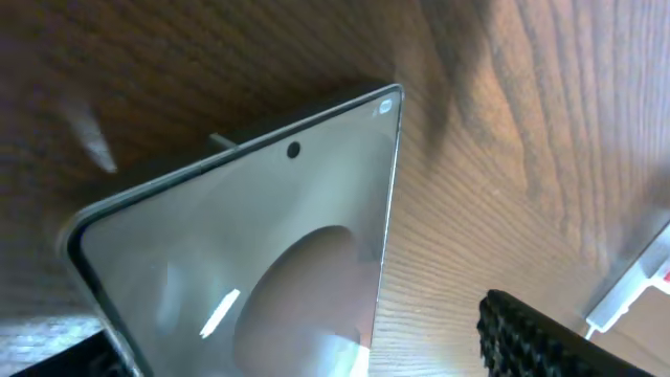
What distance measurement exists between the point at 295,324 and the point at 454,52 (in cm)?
9.9

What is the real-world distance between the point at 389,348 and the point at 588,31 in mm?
176

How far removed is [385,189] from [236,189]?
0.049 m

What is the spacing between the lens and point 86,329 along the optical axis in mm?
84

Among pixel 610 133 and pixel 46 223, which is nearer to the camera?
pixel 46 223

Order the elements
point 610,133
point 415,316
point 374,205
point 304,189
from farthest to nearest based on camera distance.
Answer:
point 610,133 → point 415,316 → point 374,205 → point 304,189

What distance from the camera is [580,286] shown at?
0.391 m

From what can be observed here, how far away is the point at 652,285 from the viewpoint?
0.496 metres

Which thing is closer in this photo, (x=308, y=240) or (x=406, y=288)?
(x=308, y=240)

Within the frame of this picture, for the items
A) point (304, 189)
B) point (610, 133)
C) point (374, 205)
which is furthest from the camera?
point (610, 133)

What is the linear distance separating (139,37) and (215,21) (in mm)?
14

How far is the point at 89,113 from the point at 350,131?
0.054 meters

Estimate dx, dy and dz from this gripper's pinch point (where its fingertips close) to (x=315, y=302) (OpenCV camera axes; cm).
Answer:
(-0.6, 0.4, 1.7)

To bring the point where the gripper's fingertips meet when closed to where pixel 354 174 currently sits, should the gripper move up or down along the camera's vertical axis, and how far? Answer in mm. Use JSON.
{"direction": "up", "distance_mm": 38}

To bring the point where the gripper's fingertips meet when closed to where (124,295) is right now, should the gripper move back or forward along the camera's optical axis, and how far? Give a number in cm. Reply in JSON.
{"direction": "back", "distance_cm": 2.8}

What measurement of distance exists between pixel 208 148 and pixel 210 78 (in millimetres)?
15

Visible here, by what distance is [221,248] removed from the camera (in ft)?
0.259

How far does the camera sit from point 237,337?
0.314 ft

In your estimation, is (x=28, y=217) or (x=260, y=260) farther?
(x=260, y=260)

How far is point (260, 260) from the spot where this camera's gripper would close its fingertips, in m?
0.026

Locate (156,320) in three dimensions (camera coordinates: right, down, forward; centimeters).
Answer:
(-4.0, 2.9, 7.5)

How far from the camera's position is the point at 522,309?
0.263ft

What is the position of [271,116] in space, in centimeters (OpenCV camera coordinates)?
(-1.6, -1.7, 8.2)

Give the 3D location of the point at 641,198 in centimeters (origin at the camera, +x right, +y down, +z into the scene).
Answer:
(30.0, 1.0, 33.4)

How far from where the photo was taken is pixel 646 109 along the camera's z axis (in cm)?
21.7

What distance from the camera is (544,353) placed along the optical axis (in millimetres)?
70

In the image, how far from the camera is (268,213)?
0.083 metres
